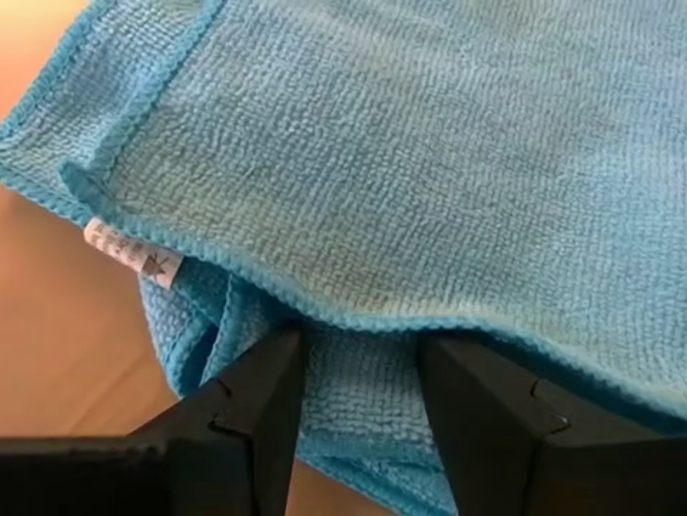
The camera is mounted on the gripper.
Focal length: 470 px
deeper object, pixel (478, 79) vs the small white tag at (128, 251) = Pixel (478, 79)
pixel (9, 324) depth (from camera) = 9.7 centimeters
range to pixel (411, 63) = 14.1 centimeters
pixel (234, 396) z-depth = 6.7 centimeters
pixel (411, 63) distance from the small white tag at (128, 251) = 9.7 centimeters
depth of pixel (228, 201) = 11.3 centimeters
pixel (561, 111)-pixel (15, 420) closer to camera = Pixel (15, 420)
